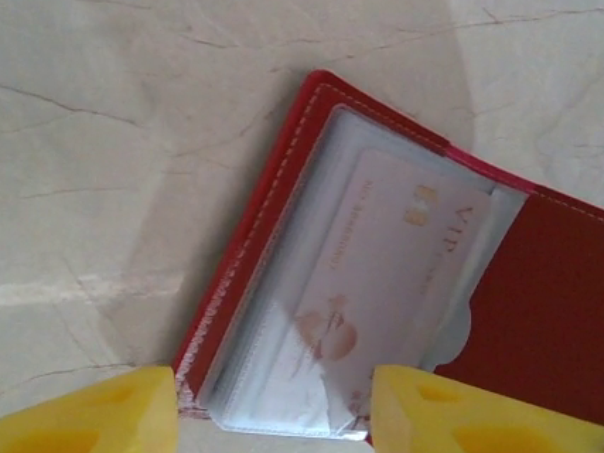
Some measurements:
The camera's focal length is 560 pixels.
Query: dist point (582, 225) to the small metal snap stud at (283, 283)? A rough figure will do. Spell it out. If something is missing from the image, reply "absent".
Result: absent
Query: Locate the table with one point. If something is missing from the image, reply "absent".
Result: (38, 55)
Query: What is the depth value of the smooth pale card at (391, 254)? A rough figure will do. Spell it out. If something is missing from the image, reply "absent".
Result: sixteen centimetres
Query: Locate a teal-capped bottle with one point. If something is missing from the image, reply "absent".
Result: absent
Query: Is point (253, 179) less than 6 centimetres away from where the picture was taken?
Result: no
